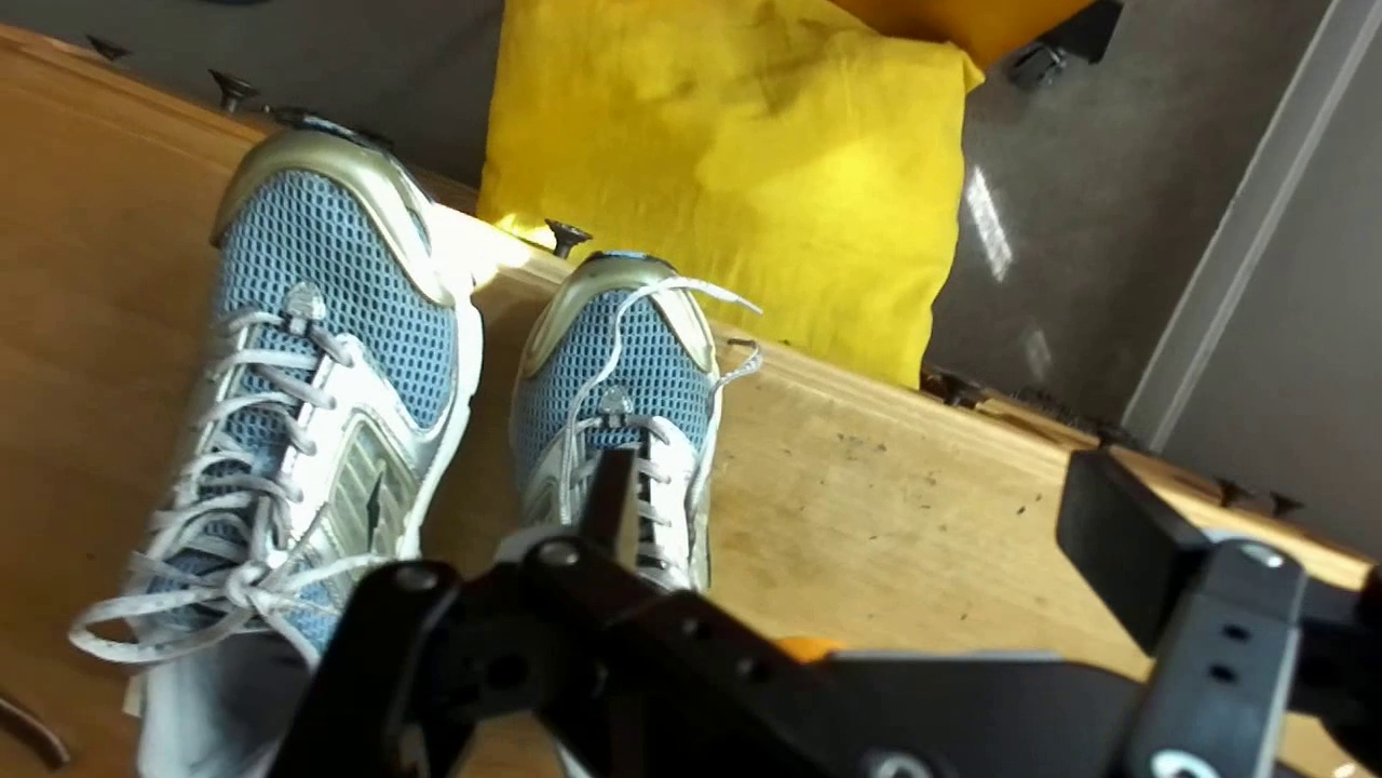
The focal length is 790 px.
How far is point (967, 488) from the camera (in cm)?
42.9
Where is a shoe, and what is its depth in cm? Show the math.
Location: (328, 412)
Opposite edges: (185, 432), (423, 516)
Span in pixels = √((423 − 185)² + (516 − 432)²) = 252 px
Physical span ≈ 9.8 cm
Distance from the camera = focal length × physical span / span in pixels = 790 × 9.8 / 252 = 30.7 cm
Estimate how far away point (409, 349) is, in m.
0.315
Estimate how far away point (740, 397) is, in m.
0.415
